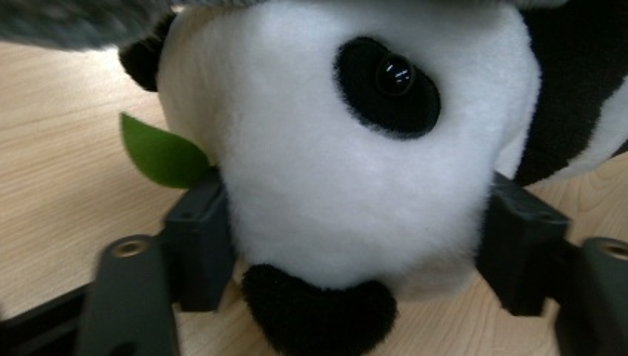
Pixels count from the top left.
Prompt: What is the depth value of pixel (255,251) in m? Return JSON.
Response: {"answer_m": 0.080}

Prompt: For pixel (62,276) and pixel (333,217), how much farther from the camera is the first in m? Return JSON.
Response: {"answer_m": 0.044}

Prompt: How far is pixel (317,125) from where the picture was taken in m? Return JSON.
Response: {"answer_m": 0.077}

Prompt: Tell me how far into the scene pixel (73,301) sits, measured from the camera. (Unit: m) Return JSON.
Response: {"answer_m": 0.063}

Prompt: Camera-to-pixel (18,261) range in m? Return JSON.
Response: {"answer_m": 0.116}

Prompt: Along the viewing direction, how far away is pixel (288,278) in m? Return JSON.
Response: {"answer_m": 0.078}

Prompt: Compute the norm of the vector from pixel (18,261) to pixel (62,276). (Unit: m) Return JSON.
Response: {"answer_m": 0.017}

